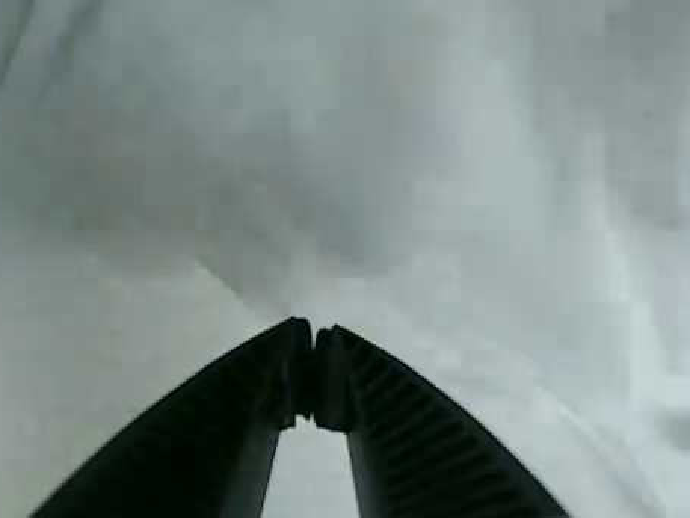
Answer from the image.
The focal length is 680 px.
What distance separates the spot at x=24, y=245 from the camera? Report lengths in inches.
6.1 in
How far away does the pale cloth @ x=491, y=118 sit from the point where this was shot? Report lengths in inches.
5.6 in
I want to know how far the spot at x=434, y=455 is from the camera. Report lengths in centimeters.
9.8 cm
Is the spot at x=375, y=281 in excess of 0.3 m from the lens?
No
